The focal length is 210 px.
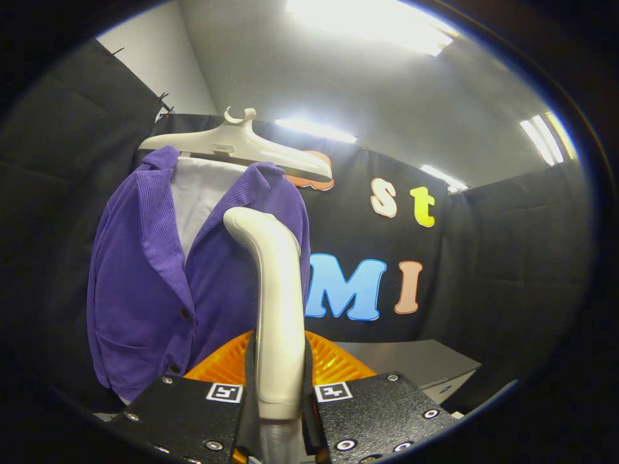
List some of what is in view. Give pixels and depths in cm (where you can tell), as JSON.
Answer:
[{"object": "white garment", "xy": [198, 194], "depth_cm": 29.2}, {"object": "purple jacket", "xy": [143, 290], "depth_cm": 22.0}, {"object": "garment steamer", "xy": [278, 309]}, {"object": "cream hanger", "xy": [239, 145]}, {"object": "small square black-and-white marker", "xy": [225, 392], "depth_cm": 5.1}, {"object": "table", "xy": [413, 361], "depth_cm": 46.5}]

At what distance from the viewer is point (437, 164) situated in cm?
309.6

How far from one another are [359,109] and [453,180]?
2.318 meters

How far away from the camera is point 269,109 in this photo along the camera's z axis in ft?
9.026

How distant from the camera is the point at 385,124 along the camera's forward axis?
262.2cm

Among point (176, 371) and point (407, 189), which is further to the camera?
point (407, 189)

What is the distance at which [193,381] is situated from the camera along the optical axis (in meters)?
0.053

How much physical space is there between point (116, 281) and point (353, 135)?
357.8 centimetres

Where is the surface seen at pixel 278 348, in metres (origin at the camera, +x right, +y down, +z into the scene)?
(-0.014, 0.069, 0.092)

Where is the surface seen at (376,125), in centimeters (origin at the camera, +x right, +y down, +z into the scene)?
(107.3, -182.5, 269.3)

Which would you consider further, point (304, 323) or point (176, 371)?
point (304, 323)

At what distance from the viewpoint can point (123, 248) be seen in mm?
220

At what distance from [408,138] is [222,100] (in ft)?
9.841

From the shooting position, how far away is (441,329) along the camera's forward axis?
3.015ft

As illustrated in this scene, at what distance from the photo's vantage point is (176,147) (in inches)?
12.44

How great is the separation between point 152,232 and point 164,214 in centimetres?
3.8

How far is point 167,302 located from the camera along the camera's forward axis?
0.740 ft
